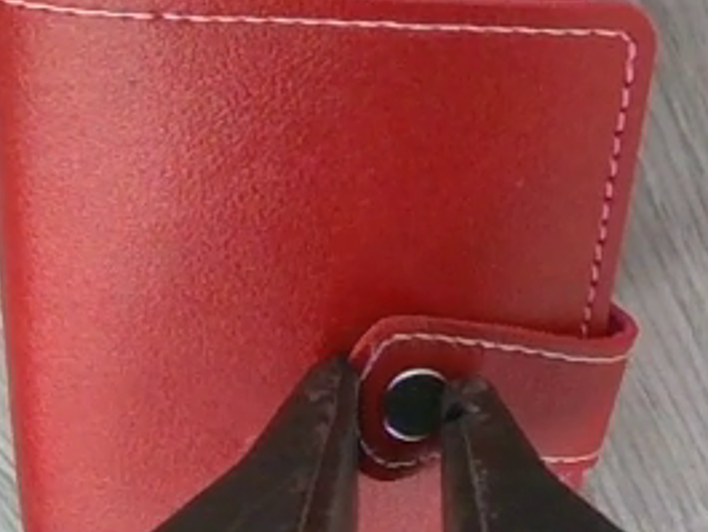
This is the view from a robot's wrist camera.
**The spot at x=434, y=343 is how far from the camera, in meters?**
It's roughly 0.137 meters from the lens.

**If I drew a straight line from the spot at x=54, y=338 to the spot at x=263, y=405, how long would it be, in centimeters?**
Roughly 2.6 centimeters.

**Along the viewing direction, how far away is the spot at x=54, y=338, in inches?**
The depth is 5.5 inches.

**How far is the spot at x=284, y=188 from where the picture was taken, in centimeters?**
The spot at x=284, y=188 sits about 13.0 centimeters away.

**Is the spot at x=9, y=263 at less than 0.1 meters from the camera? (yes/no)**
no

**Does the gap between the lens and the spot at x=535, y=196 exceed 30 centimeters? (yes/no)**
no

